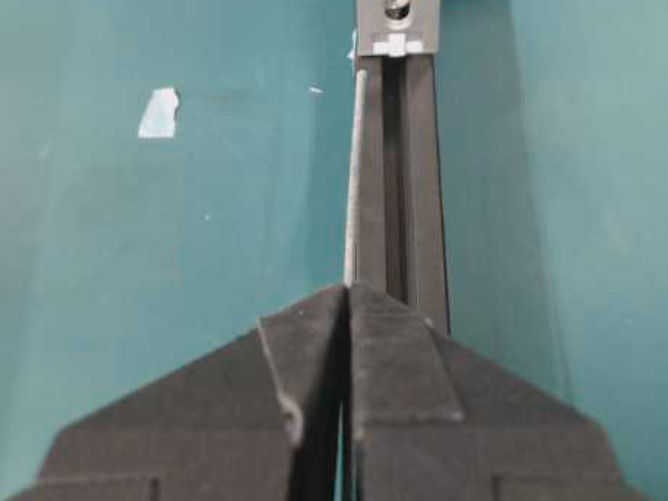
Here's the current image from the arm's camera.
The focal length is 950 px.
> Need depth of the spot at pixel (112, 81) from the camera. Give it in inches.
11 in
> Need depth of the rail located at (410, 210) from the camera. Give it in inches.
8 in
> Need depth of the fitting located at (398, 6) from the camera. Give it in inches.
9 in
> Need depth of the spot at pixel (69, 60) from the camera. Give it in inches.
12 in
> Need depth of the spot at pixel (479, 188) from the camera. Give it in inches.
10 in
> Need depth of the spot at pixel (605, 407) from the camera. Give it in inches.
9 in
